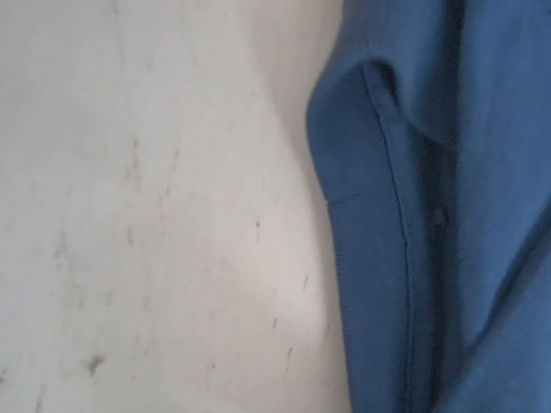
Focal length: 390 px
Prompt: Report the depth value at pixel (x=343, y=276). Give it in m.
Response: 0.090 meters

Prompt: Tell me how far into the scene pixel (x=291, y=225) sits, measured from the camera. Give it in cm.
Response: 9.5 centimeters

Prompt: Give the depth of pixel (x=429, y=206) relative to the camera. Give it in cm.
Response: 9.1 centimeters

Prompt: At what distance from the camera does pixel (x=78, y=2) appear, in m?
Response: 0.090 meters

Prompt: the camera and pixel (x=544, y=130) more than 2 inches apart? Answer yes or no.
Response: yes

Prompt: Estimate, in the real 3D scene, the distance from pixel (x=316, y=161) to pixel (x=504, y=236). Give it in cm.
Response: 4.9 centimeters

